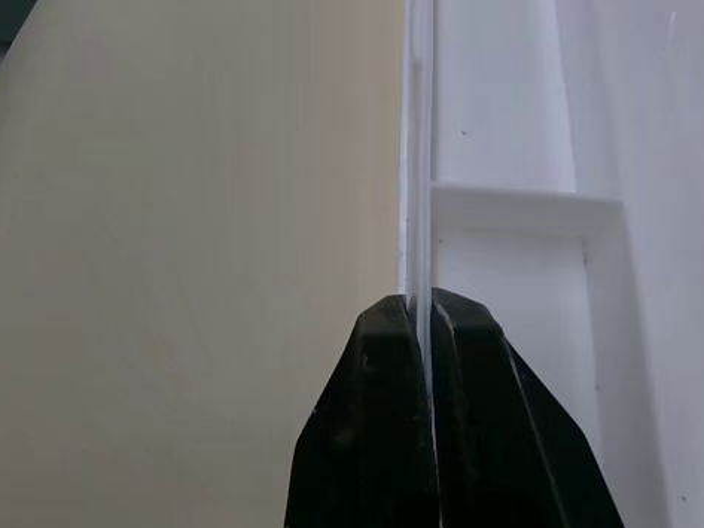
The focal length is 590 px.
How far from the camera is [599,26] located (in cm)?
14.3

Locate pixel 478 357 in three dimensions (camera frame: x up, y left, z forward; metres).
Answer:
(-0.012, -0.016, 0.073)

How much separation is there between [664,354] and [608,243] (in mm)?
25

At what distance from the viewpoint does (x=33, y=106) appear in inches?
5.40

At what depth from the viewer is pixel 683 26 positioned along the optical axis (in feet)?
0.469

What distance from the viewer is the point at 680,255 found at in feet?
0.396

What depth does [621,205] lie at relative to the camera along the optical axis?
124 millimetres

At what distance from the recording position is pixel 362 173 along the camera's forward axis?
12.2 cm

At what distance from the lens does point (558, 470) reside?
0.204ft

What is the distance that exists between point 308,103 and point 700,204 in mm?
89

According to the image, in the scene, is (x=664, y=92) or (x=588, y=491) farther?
(x=664, y=92)

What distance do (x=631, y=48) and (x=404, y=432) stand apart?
0.400 feet

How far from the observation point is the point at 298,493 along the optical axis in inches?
2.50

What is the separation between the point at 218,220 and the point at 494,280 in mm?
57

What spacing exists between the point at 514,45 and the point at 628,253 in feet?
0.185

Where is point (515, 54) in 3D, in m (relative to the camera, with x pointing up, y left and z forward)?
(0.050, -0.039, 0.137)

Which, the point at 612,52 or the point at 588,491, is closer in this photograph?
the point at 588,491

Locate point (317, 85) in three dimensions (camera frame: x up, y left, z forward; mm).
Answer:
(41, 8, 134)

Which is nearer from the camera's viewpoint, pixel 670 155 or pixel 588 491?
pixel 588 491

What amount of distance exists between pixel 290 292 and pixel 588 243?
2.44 inches

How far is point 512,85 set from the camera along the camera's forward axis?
0.134m
